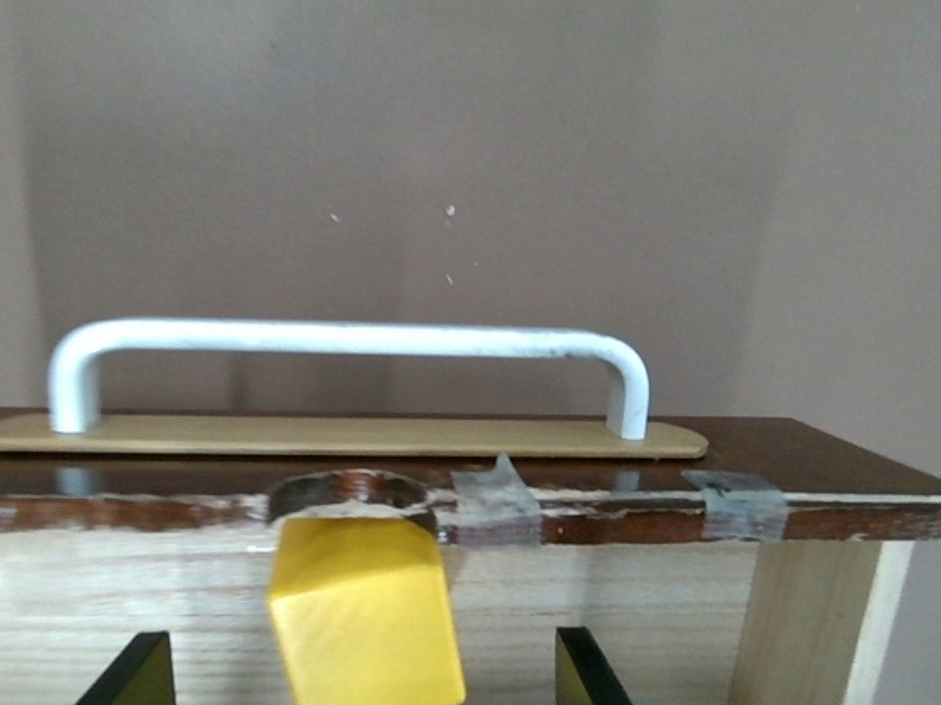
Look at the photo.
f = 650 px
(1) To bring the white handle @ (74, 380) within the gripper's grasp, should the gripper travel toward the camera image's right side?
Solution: No.
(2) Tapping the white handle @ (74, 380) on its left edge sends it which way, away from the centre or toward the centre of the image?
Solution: Toward the centre.
